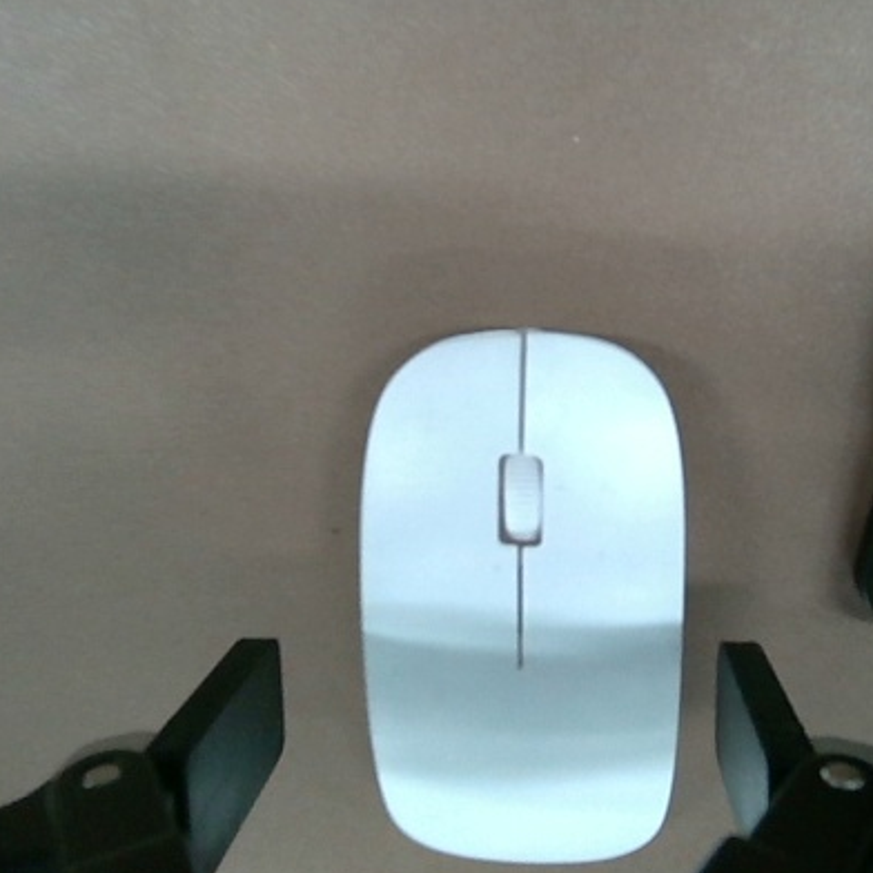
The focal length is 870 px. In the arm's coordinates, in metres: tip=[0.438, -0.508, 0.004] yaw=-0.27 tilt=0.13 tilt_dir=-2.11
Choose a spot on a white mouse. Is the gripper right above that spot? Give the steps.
White mouse: at (522, 593)
Going straight down, the gripper lands at: (498, 705)
Error right in the image: about 0.006 m
Error up in the image: about 0.031 m
Image right, in the arm's axes = (cos(yaw), sin(yaw)) = (cos(-0.27), sin(-0.27)) = (0.964, -0.267)
Image up, in the arm's axes = (-sin(yaw), cos(yaw)) = (0.267, 0.964)
Move = error right * image right + error up * image up = 0.006 * (0.964, -0.267) + 0.031 * (0.267, 0.964) = (0.014, 0.028) m
Goal = tip + move = (0.438, -0.508) + (0.014, 0.028) = (0.452, -0.480) m
Distance to move = sqrt(0.014^2 + 0.028^2) = 0.031 m
Lined up (within 0.02 m)? 0.031 >= 0.02, so no
